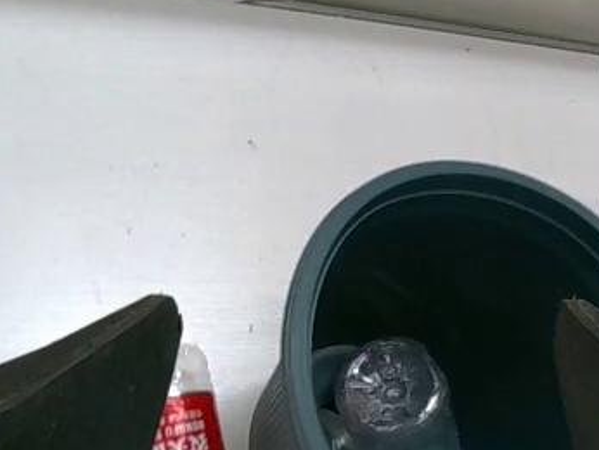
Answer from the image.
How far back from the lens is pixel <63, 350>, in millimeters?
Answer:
115
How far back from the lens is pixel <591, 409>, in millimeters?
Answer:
117
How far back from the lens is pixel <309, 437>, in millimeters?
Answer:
280
